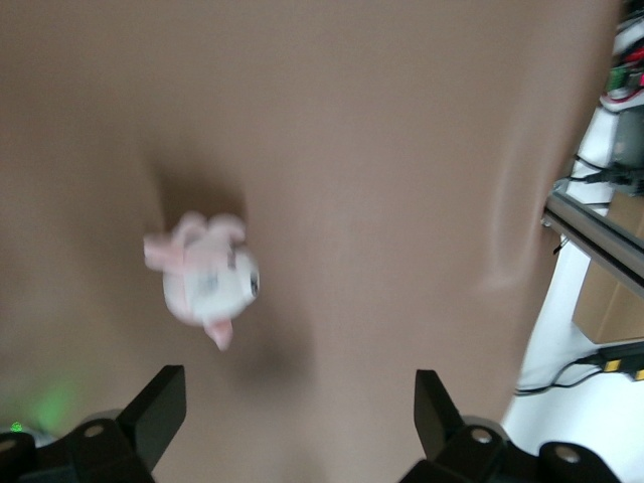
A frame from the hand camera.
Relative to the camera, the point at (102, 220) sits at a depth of 21.5 inches.
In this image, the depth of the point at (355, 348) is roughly 28.1 inches.
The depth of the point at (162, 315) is 25.5 inches.
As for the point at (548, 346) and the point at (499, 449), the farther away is the point at (548, 346).
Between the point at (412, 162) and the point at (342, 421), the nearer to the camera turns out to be the point at (412, 162).
